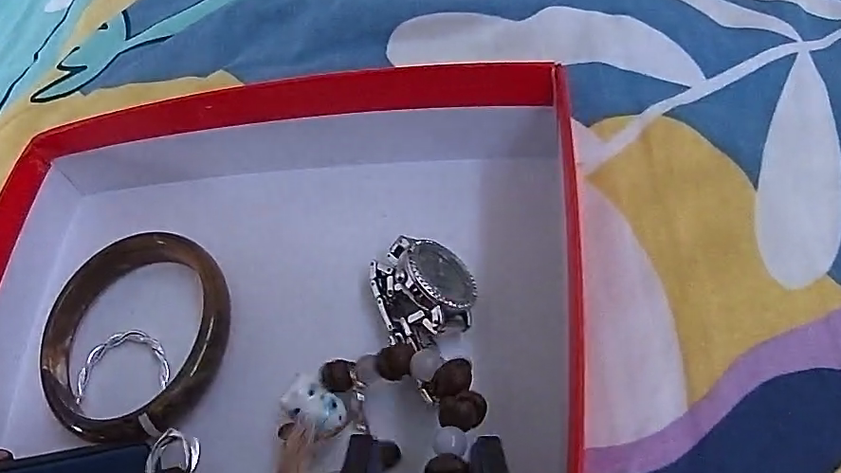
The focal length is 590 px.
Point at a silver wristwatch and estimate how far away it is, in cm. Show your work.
Pixel: (424, 288)
Edge pixels: (406, 236), (440, 338)
Apparent span = √((440 − 406)² + (338 − 236)²) = 108 px
Actual span ≈ 3.0 cm
Depth = focal length × actual span / apparent span = 590 × 3.0 / 108 = 16.4 cm
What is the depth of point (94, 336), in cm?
18.6
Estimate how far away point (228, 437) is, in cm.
16.0
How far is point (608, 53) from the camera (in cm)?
17.8
